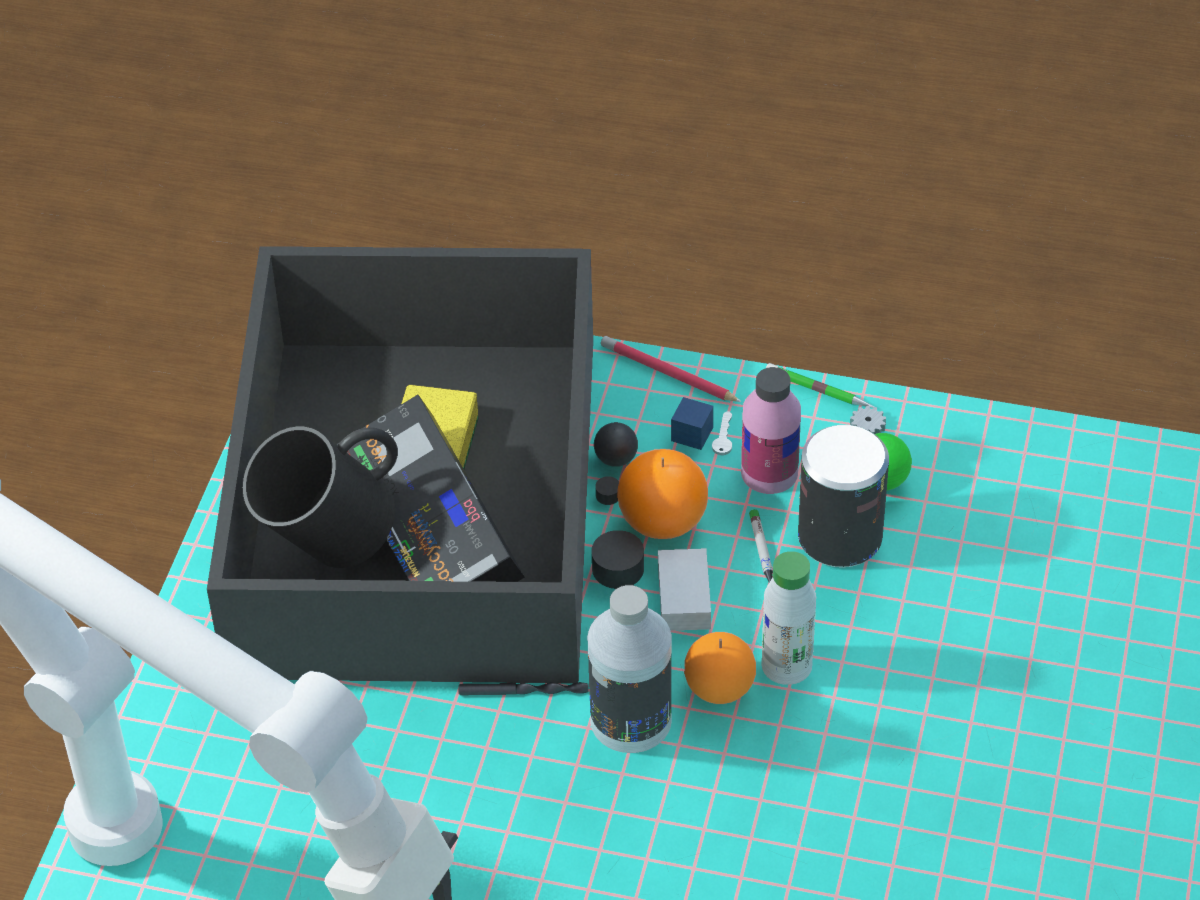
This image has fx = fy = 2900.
Q1. camera to point (226,163) longer than camera to the box at (435,504)?
A1. Yep.

Q2. Camera distance of the cube at (692,423)?
A2. Around 2.59 metres.

Q3. Estimate depth: the bottle at (789,620).
A3. Around 2.37 metres.

Q4. Estimate how far from the lens point (646,507) is.
A4. Around 2.49 metres.

Q5. How far are the bottle at (789,620) and the cube at (692,423) from each other?
A5. Around 0.29 metres.

Q6. So how far away from us is point (615,217) in this picture?
A6. Around 3.76 metres.

